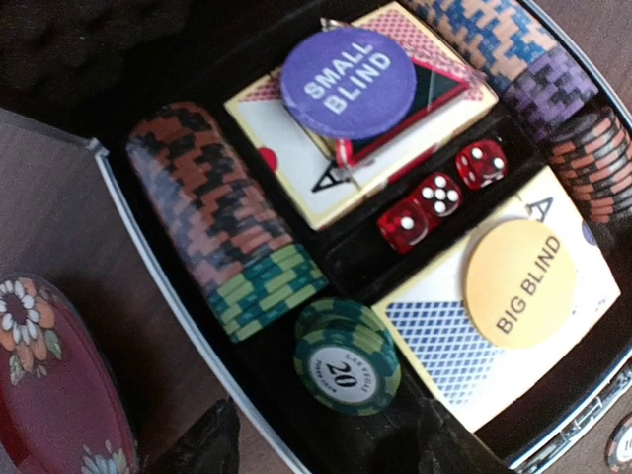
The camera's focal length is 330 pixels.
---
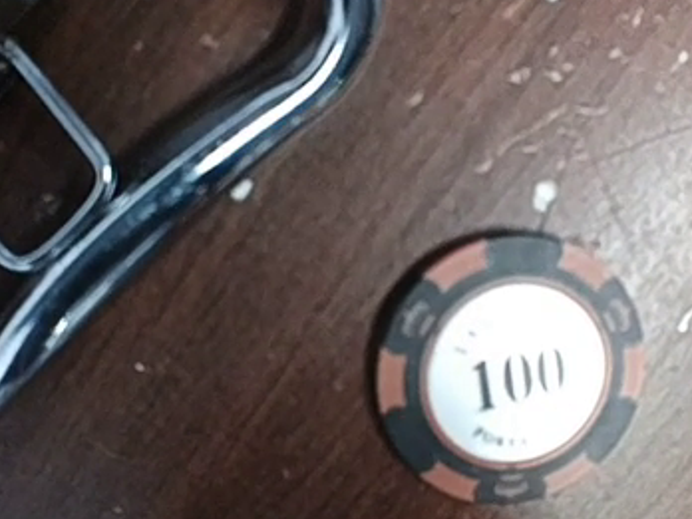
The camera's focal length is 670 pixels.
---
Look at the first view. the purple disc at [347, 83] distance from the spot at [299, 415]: 119 mm
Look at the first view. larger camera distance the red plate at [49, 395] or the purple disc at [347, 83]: the red plate
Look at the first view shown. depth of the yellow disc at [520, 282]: 102 mm
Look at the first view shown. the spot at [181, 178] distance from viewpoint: 101 mm
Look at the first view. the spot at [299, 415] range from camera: 113 mm
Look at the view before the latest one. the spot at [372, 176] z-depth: 114 mm
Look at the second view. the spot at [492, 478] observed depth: 92 mm
